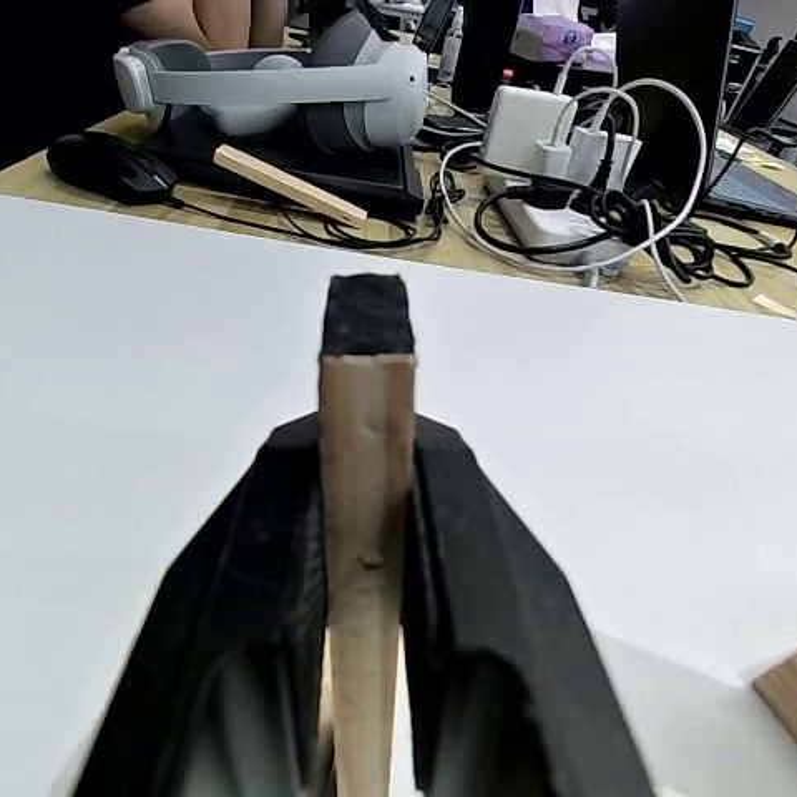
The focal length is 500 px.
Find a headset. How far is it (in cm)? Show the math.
Pixel: (357, 90)
Edge pixels: (139, 112), (425, 72)
Apparent size = sqrt((425 - 139)^2 + (112 - 72)^2) = 289 px
Physical size ≈ 28.6 cm
Depth = focal length * physical size / apparent size = 500 * 28.6 / 289 = 49.5 cm
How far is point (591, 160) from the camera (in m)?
0.479
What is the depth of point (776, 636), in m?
0.195
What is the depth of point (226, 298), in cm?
32.8
